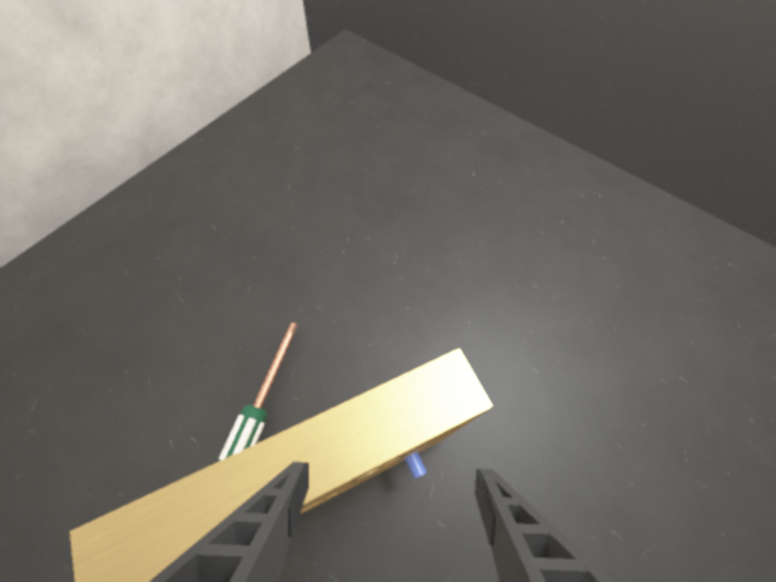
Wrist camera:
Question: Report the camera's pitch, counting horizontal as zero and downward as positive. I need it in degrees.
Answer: 63°

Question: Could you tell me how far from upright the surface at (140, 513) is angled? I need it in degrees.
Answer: 90°

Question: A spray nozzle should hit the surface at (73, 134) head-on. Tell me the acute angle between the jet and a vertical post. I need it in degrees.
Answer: 90°

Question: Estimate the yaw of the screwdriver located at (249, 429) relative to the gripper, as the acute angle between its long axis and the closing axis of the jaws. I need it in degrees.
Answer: 75°

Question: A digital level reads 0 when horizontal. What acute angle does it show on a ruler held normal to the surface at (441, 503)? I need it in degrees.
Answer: 90°

